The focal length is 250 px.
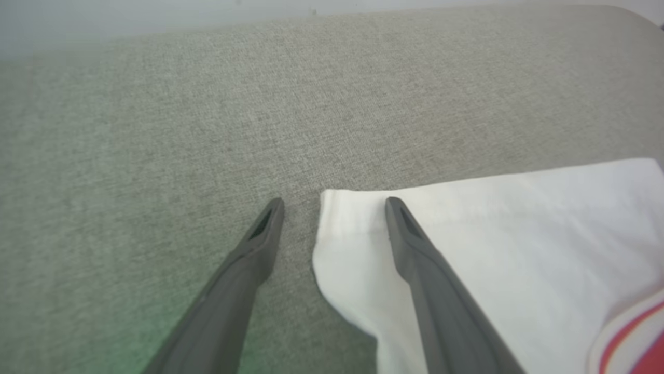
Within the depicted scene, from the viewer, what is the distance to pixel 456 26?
19.0 centimetres
